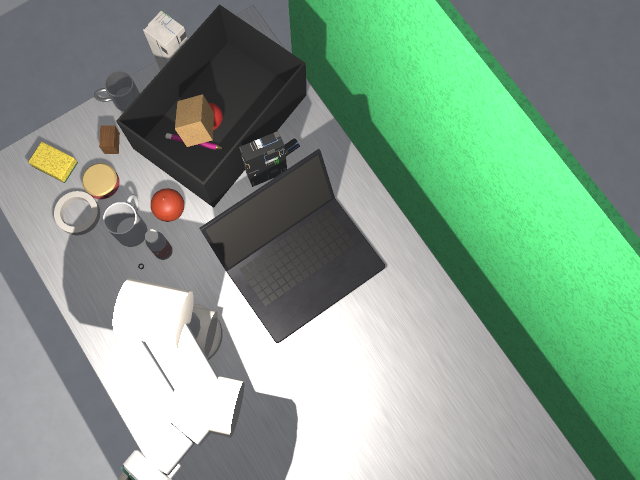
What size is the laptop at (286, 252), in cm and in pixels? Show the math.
Physical span ~ 31.7 cm
Endpoints: (237, 286), (346, 213)
Span in the image = sqrt((346 - 237)**2 + (286 - 213)**2) = 131 px
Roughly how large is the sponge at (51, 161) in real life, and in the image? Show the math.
Physical span ~ 10.4 cm
Endpoints: (34, 153), (72, 171)
Span in the image = sqrt((72 - 34)**2 + (171 - 153)**2) = 42 px
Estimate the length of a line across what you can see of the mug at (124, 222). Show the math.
Physical span ~ 11.2 cm
Endpoints: (118, 203), (132, 246)
Span in the image = sqrt((132 - 118)**2 + (246 - 203)**2) = 45 px
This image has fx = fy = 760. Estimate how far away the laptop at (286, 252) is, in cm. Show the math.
Depth = focal length * physical span / span in the image = 760 * 31.7 / 131 = 183.9 cm
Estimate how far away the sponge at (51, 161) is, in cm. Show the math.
Depth = focal length * physical span / span in the image = 760 * 10.4 / 42 = 188.2 cm
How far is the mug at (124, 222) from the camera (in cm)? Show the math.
Depth = focal length * physical span / span in the image = 760 * 11.2 / 45 = 189.2 cm
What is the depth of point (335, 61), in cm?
206.6
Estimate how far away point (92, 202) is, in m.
1.855
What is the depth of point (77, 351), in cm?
263.3
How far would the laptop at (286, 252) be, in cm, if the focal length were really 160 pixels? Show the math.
Depth = focal length * physical span / span in the image = 160 * 31.7 / 131 = 38.7 cm
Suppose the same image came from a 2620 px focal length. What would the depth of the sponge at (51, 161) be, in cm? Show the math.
Depth = focal length * physical span / span in the image = 2620 * 10.4 / 42 = 648.8 cm
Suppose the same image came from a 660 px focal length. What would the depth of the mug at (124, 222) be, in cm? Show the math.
Depth = focal length * physical span / span in the image = 660 * 11.2 / 45 = 164.3 cm
